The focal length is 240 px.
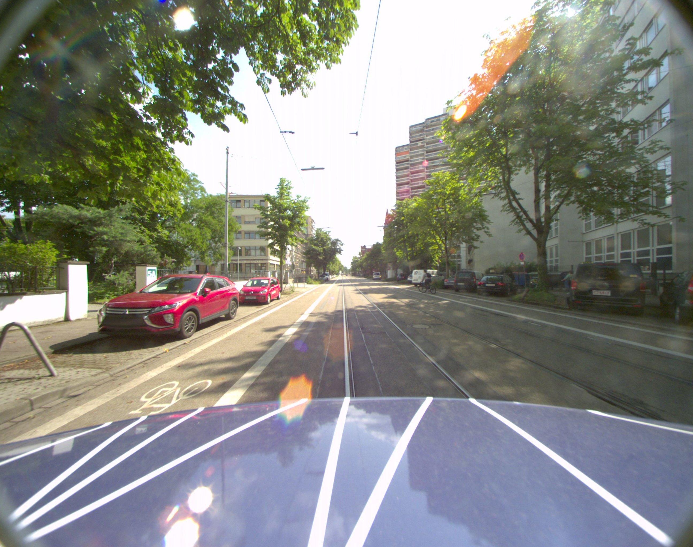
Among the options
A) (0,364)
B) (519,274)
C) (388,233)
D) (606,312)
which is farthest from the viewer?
(388,233)

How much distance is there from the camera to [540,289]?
14234 millimetres

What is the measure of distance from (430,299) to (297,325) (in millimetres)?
9419

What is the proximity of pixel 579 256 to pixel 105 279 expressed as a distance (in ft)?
119

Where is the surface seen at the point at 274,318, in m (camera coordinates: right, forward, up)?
(-2.88, 9.58, -1.67)

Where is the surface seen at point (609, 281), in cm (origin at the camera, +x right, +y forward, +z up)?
(915, 852, -20)

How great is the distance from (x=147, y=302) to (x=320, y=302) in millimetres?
9095

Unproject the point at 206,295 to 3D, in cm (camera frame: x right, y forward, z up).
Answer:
(-413, 710, -56)

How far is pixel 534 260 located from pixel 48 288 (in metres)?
39.9

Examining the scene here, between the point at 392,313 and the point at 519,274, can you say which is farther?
the point at 519,274

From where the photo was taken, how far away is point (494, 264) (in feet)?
106

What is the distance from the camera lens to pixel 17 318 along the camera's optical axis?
659 cm

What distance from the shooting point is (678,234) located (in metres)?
13.0

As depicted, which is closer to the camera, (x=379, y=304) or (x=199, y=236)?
(x=379, y=304)

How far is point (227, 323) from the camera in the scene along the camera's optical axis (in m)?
8.74

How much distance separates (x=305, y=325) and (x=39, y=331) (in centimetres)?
759

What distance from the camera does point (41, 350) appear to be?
5.43m

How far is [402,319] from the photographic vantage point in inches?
343

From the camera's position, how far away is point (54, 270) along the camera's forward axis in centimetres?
767

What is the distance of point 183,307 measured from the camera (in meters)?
6.10

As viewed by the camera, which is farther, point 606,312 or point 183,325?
point 606,312

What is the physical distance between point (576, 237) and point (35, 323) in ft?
115

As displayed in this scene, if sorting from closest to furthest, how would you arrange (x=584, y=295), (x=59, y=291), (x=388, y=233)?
(x=59, y=291)
(x=584, y=295)
(x=388, y=233)
